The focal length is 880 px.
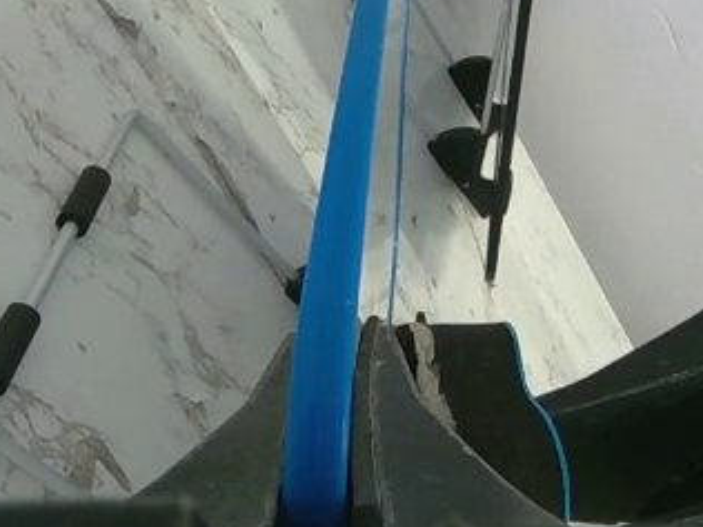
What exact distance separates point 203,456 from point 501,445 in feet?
0.21

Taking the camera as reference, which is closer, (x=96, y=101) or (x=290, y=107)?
(x=96, y=101)

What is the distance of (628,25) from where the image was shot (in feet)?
2.68

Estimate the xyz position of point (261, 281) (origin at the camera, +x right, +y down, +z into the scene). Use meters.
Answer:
(-0.038, 0.007, 0.365)

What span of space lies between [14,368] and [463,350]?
5.77 inches

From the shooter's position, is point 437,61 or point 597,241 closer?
point 437,61

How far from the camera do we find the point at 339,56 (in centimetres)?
53.9

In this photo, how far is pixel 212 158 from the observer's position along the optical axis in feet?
1.21

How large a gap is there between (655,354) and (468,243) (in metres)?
0.42

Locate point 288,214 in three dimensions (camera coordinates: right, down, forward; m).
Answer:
(-0.029, -0.023, 0.405)

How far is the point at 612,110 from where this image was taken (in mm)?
858

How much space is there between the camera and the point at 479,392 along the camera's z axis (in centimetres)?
13.7

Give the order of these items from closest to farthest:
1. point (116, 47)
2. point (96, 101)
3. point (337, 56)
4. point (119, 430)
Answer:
1. point (119, 430)
2. point (96, 101)
3. point (116, 47)
4. point (337, 56)

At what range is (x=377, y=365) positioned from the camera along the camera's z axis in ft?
0.40

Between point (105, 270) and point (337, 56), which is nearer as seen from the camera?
point (105, 270)

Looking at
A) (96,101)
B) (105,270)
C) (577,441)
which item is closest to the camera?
(577,441)

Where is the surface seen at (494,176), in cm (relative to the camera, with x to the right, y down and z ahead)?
(10.1, -6.2, 61.8)

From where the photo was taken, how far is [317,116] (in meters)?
0.47

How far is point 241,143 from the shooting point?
15.49 inches

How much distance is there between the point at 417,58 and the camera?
0.67m

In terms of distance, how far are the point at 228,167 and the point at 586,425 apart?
240mm

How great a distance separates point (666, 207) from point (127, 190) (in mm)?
702

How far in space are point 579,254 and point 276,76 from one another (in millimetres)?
509
